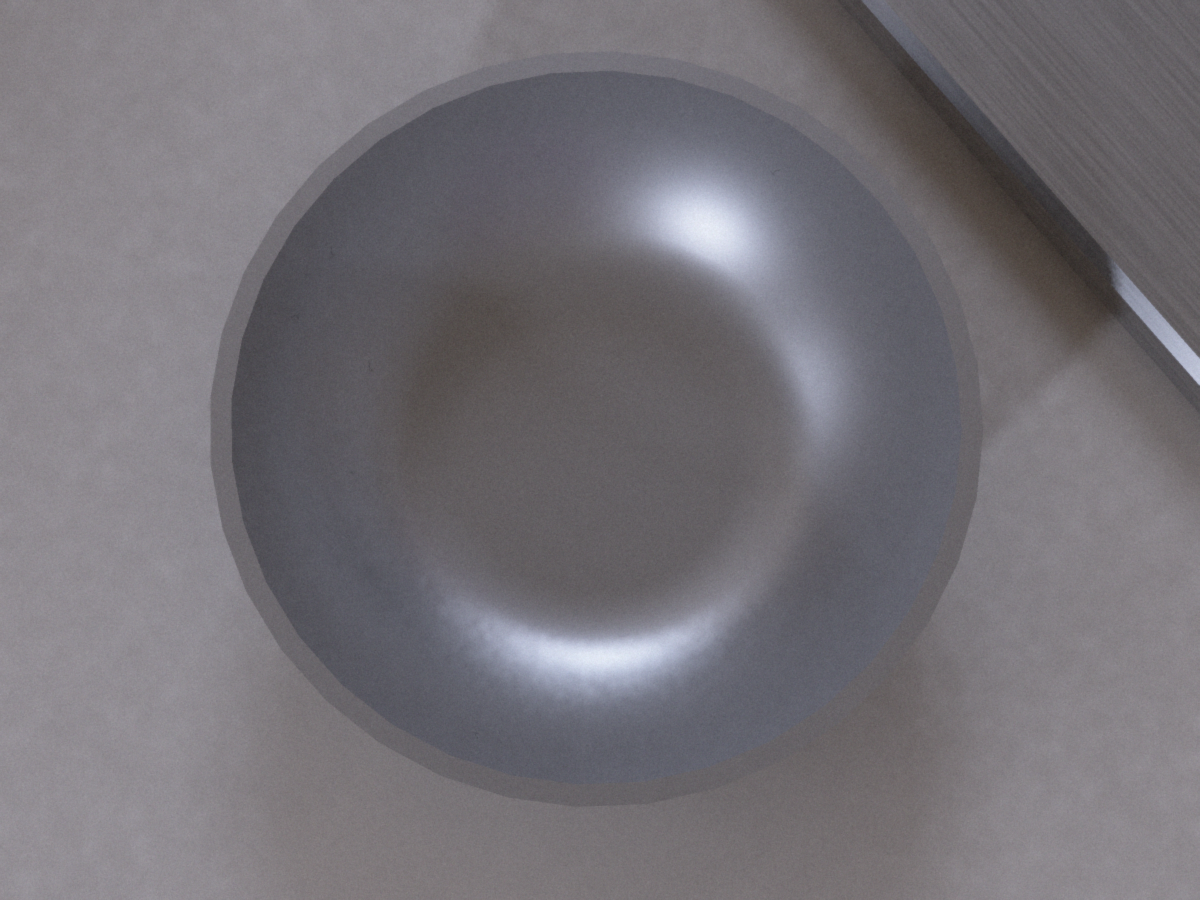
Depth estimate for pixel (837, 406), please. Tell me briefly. 31.1cm, roughly.
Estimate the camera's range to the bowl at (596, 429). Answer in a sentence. That's 31.6cm.
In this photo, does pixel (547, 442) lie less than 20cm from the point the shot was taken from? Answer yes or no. no
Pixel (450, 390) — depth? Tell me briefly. 31.8cm.
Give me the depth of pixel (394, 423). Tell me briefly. Approximately 31.5cm.
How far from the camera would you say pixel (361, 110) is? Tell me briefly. Roughly 33.1cm from the viewpoint.
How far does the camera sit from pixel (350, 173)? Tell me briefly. Approximately 29.8cm.
